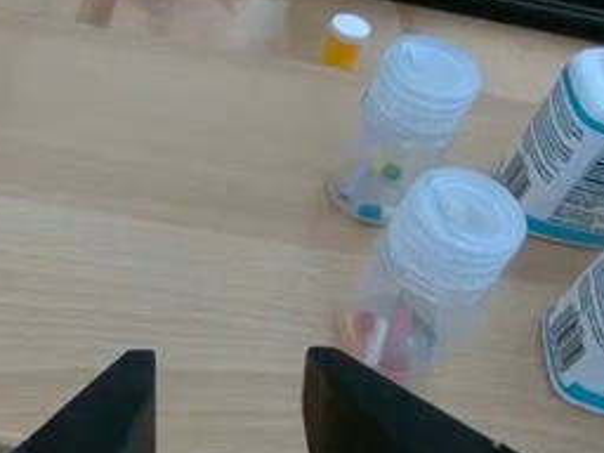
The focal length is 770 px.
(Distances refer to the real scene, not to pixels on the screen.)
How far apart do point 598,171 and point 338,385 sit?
0.21 meters

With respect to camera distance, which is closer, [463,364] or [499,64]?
[463,364]

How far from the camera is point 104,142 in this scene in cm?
27.5

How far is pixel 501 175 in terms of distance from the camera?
0.31 metres

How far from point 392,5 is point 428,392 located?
0.50 metres

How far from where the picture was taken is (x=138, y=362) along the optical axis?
0.10 m

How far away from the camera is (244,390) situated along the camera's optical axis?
22.3cm

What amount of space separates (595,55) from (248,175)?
0.12 metres

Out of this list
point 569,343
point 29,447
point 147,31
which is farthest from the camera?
point 147,31

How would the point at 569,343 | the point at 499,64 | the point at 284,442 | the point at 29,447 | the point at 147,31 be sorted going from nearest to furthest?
1. the point at 29,447
2. the point at 284,442
3. the point at 569,343
4. the point at 147,31
5. the point at 499,64

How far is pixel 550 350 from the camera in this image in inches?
10.23

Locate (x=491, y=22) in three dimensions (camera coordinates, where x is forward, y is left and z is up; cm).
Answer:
(70.0, -15.7, 17.4)

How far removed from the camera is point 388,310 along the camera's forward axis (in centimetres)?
23.5

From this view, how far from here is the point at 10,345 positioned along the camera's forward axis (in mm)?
209

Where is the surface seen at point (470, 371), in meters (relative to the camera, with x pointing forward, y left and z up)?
(0.252, -0.051, -0.046)

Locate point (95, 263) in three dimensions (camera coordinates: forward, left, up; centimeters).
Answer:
(23.8, 6.6, -1.2)

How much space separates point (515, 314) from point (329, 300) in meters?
0.07

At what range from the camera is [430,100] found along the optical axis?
0.25m

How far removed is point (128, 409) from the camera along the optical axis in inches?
3.15

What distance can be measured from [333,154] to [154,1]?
0.35 m

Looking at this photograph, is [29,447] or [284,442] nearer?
[29,447]

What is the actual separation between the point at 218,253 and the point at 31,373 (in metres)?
0.08

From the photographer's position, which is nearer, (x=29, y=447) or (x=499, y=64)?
(x=29, y=447)
